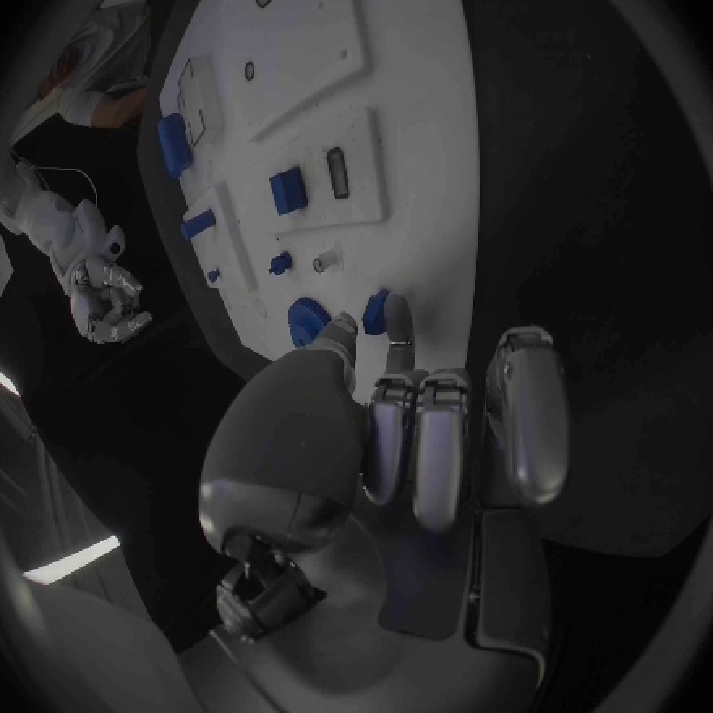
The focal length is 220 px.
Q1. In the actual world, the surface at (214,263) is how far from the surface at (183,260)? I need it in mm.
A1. about 267 millimetres

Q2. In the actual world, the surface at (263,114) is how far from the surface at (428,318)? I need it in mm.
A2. about 166 millimetres

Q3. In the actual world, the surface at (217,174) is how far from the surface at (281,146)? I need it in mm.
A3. about 129 millimetres

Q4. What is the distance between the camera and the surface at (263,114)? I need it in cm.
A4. about 11.2 centimetres

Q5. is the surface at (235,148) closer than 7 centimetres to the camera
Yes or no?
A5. no

